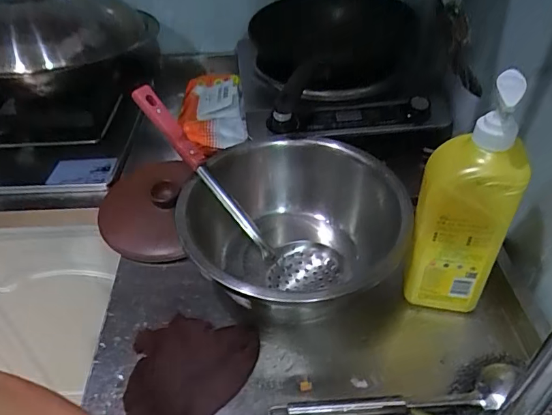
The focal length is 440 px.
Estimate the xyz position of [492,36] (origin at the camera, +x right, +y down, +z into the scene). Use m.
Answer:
(0.298, -0.235, 0.614)

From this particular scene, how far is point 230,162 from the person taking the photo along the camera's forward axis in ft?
2.090

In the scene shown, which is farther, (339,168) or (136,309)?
(339,168)

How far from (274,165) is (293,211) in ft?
0.246

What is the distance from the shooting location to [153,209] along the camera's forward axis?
636mm

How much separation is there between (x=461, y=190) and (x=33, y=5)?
68.2cm

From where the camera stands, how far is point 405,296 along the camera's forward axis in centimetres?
54.3

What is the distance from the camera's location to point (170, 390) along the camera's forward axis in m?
0.466

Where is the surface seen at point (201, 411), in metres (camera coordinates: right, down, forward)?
(-0.077, 0.209, 0.455)

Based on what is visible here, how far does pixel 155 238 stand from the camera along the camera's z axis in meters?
0.612

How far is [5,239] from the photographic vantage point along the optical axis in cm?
72.0

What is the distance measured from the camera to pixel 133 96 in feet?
1.781

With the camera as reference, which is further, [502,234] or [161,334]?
[161,334]

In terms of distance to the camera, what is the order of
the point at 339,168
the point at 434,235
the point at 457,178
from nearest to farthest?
the point at 457,178 < the point at 434,235 < the point at 339,168

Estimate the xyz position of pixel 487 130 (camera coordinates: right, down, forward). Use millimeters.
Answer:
(188, -68, 397)

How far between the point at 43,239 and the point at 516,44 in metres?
0.772

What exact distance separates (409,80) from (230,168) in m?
0.347

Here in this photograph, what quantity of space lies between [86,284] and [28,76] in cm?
36.6

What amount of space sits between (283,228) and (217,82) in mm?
350

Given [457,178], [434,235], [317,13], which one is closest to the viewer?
[457,178]

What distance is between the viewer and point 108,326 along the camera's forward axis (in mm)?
520

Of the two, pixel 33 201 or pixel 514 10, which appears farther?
pixel 33 201

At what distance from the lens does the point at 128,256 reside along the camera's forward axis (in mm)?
601
